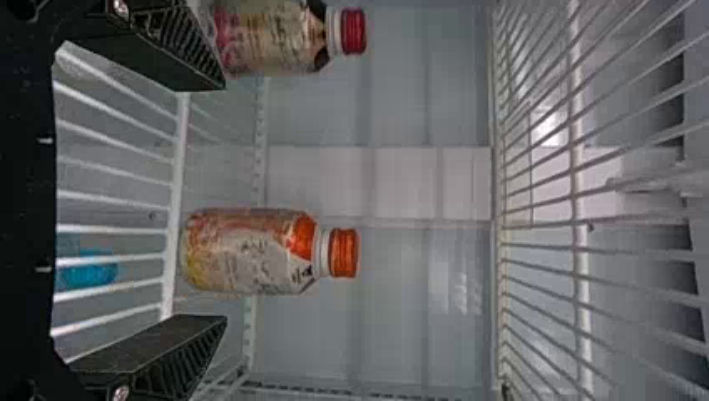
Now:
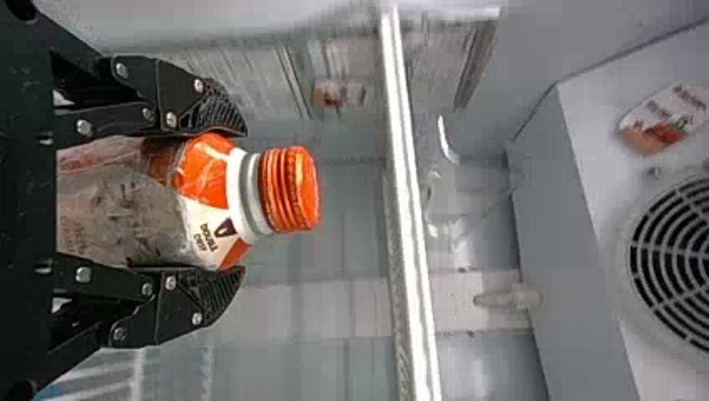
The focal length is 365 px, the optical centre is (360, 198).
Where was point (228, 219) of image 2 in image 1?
moved
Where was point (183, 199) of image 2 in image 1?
moved
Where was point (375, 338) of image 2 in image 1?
[468, 221]
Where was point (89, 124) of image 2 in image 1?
moved
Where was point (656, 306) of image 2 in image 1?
out of view
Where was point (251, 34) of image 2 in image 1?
out of view
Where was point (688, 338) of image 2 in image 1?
out of view
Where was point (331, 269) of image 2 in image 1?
[413, 134]
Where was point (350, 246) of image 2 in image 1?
[439, 105]
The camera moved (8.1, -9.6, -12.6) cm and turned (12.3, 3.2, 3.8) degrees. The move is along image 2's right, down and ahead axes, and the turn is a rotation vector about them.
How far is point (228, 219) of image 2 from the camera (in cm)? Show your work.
Match in image 1: it moved, so can't triangulate
Estimated depth ≈ 15.2 cm
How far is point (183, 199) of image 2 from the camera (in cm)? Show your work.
Match in image 1: it moved, so can't triangulate
Estimated depth ≈ 14.0 cm
